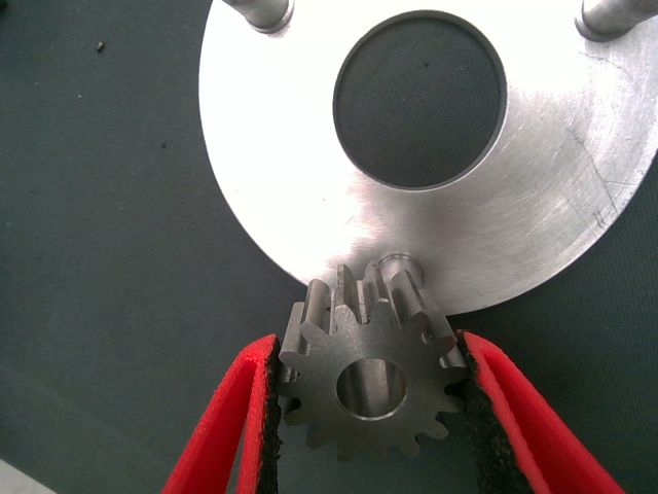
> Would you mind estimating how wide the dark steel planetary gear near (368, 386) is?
0.04 m
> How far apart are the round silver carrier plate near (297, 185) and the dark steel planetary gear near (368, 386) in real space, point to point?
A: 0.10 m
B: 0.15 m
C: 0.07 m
C
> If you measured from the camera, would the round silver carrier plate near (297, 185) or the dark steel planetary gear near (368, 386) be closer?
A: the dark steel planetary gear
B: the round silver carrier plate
A
